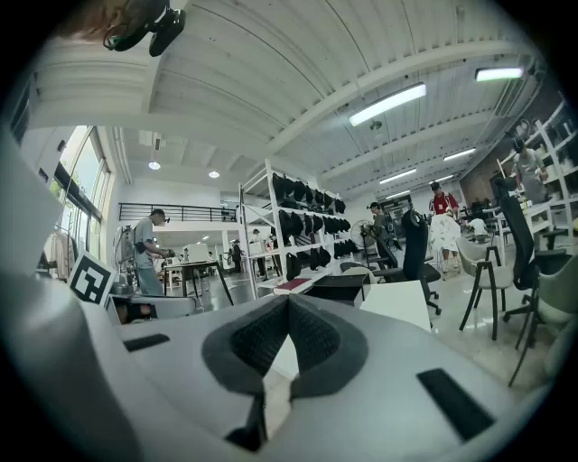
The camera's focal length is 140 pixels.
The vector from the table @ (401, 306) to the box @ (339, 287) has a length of 26 cm.
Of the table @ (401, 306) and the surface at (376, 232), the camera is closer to the table @ (401, 306).
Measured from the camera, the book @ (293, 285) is 79 cm away.
